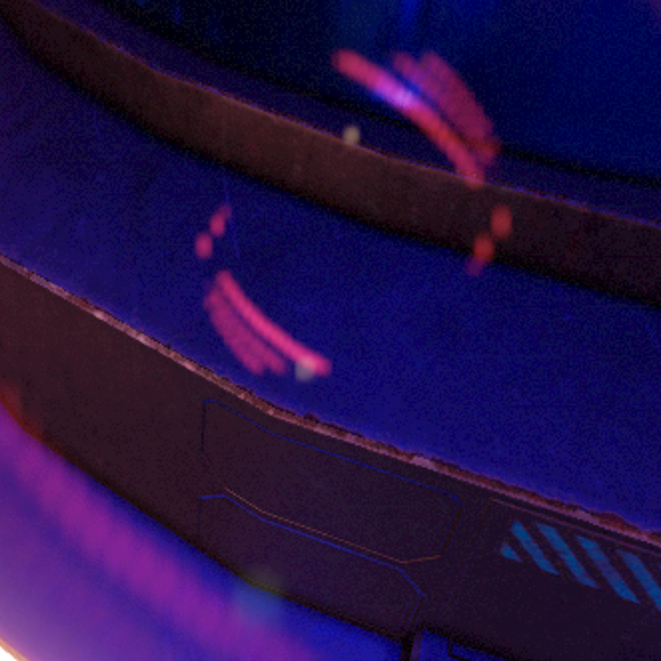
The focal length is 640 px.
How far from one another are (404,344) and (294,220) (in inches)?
17.5

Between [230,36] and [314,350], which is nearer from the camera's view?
[314,350]

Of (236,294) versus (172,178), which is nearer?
(236,294)

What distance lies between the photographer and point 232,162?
171 centimetres

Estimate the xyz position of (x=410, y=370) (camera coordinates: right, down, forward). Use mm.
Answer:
(170, 76, 1381)

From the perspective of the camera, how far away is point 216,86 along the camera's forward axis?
161 centimetres

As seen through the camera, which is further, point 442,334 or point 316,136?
point 316,136

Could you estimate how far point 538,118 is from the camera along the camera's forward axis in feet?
4.89

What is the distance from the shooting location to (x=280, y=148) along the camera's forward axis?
1.60m

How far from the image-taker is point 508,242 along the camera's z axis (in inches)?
59.6

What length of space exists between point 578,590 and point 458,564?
24 centimetres

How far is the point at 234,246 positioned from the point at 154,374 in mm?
354

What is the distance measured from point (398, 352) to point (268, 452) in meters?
0.34

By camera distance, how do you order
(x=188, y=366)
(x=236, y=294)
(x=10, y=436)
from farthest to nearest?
(x=10, y=436) > (x=236, y=294) > (x=188, y=366)

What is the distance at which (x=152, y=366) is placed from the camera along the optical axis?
145 centimetres

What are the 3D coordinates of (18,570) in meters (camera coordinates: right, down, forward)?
(-0.77, 0.58, 1.70)

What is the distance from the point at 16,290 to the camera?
5.16 feet

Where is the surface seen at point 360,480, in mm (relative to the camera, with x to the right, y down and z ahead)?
(62, 293, 1361)

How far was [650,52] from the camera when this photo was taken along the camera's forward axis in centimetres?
134

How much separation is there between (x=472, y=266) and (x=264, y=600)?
3.24ft

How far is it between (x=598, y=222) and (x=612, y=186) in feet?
0.45

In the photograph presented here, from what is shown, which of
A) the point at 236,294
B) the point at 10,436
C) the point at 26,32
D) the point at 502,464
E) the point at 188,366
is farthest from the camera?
the point at 26,32

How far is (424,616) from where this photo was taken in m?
1.60
